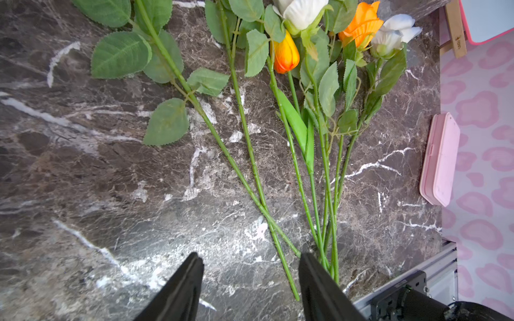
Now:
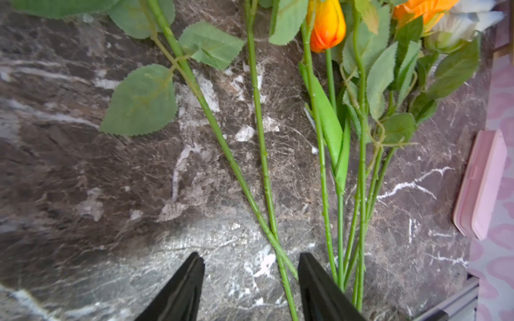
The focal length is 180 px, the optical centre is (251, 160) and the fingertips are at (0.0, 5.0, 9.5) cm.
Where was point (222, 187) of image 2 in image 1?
[223, 175]
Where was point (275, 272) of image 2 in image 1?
[268, 237]
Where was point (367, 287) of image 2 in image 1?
[346, 249]
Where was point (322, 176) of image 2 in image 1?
[294, 162]
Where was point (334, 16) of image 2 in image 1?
[288, 50]
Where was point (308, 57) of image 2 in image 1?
[273, 80]
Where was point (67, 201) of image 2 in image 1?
[126, 190]
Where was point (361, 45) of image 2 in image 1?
[312, 66]
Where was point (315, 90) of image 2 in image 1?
[281, 101]
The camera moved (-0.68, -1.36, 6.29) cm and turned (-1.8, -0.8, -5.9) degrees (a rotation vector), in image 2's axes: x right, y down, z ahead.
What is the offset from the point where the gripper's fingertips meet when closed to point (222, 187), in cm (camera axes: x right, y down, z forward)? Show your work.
In image 1: (223, 175)
Lens distortion: small
With the camera's turn undone = (223, 175) rotated by (1.8, 0.8, 5.9) degrees = (225, 166)
Shift in y = 166 - 187 = -21 px
Pixels from centre = 166 - 160 = 6 px
Depth = (focal length · move down - pixels from centre · move ahead) / shift = (180 · (-1.36) - 6 · 6.29) / (-21) = (-244.8 - 37.74) / (-21) = -282.54 / (-21) = 13.5 cm
Right of the camera = (x - centre x) · depth / focal length = (222 - 251) · 13.5 / 180 = -2.2 cm
Down from the camera = (y - centre y) · depth / focal length = (187 - 160) · 13.5 / 180 = 2.0 cm
From the fingertips = (right, down, depth) - fingertips = (-2.2, 2.0, 13.5) - (0.0, 5.0, 9.5) = (-2.2, -3.0, 4.0) cm
Between the fingers? no
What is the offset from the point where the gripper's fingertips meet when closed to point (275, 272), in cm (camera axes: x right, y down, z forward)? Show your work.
In image 1: (268, 237)
Lens distortion: small
With the camera's turn undone = (268, 237) rotated by (1.8, 0.8, 5.9) degrees = (263, 232)
Shift in y = 232 - 272 = -40 px
Pixels from centre = 232 - 160 = 72 px
Depth = (focal length · move down - pixels from centre · move ahead) / shift = (180 · (-1.36) - 72 · 6.29) / (-40) = (-244.8 - 452.88) / (-40) = -697.68 / (-40) = 17.4 cm
Right of the camera ≈ 2.4 cm
Down from the camera ≈ 10.2 cm
From the fingertips = (right, down, depth) - fingertips = (2.4, 10.2, 17.4) - (0.0, 5.0, 9.5) = (2.4, 5.2, 7.9) cm
Between the fingers? no
